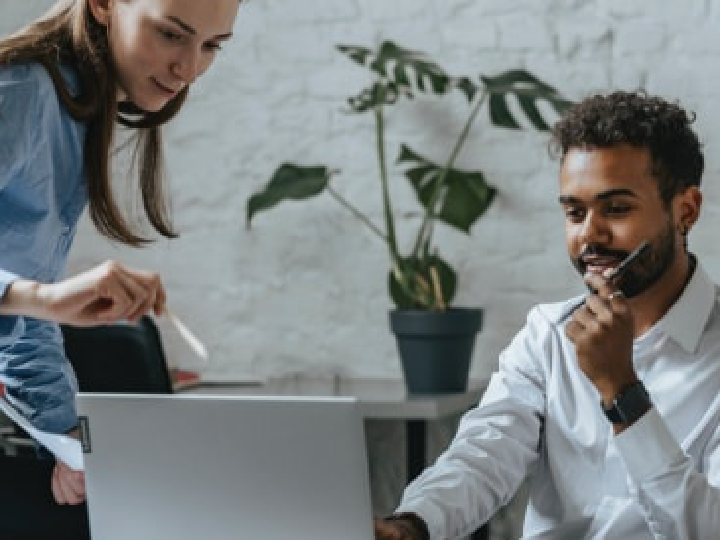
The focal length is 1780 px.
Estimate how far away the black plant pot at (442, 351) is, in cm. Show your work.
Edges: (388, 324), (483, 324)
Real size ≈ 21.2 cm
Size in the image = 483 - 388 = 95 px
Distance = focal length * real size / size in the image = 1780 * 21.2 / 95 = 397.2 cm
